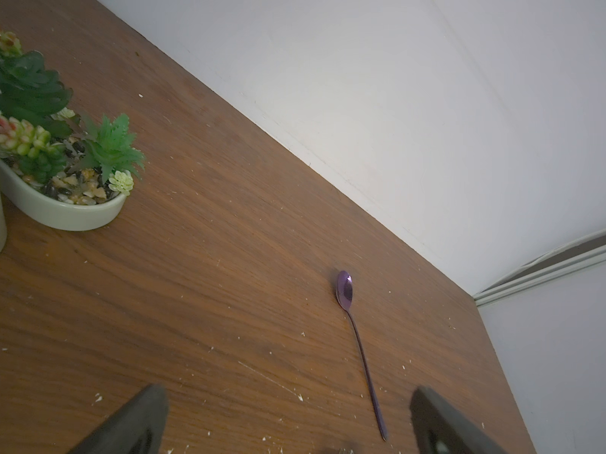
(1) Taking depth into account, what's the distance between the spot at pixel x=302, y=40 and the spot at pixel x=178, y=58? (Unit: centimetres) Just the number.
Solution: 23.5
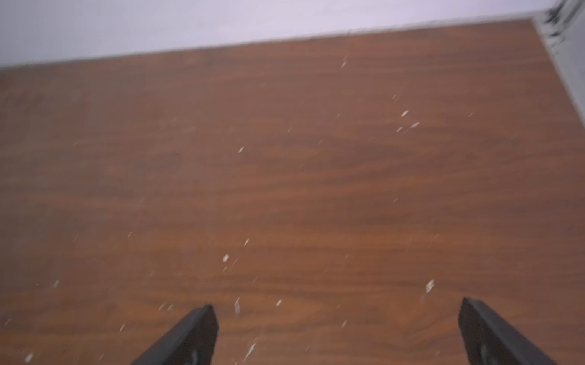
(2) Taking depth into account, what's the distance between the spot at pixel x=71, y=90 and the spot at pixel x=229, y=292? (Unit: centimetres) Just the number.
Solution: 45.8
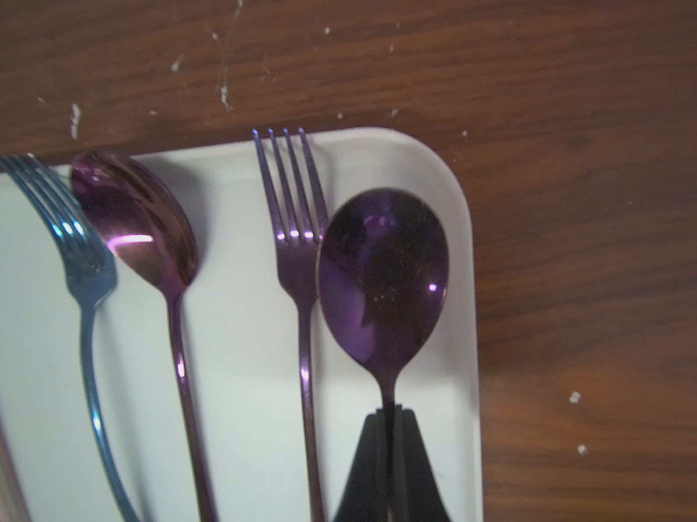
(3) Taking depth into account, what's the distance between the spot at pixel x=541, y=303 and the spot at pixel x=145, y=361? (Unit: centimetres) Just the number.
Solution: 18.2
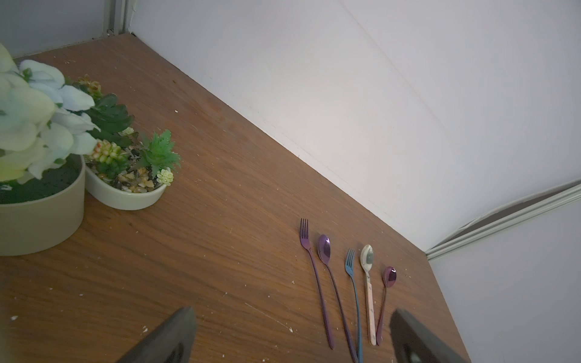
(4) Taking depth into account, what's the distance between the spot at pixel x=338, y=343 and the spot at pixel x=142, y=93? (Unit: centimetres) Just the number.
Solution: 56.9
